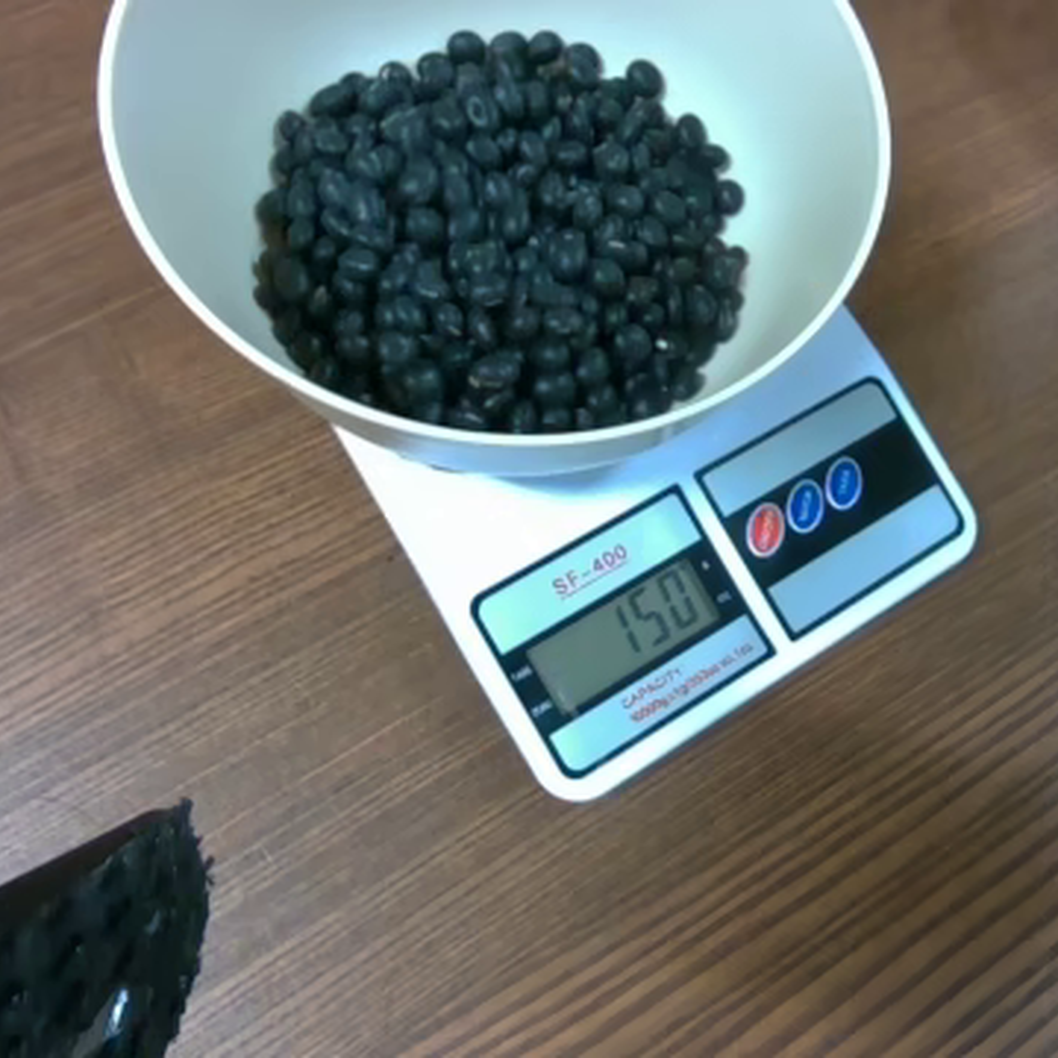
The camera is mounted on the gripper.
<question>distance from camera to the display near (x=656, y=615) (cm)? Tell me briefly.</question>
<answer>The depth of the display near (x=656, y=615) is 26.5 centimetres.</answer>
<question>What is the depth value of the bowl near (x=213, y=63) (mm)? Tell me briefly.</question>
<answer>The bowl near (x=213, y=63) sits 222 millimetres from the camera.</answer>
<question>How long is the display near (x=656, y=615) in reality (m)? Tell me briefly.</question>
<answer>Based on the photo, the length of the display near (x=656, y=615) is estimated at 0.051 metres.</answer>
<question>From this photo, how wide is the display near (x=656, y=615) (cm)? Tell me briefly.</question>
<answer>For the display near (x=656, y=615), the width is 2.0 centimetres.</answer>
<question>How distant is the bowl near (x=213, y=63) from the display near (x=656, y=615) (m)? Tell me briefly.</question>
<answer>The real-world distance between the display near (x=656, y=615) and the bowl near (x=213, y=63) is approximately 0.174 metres.</answer>
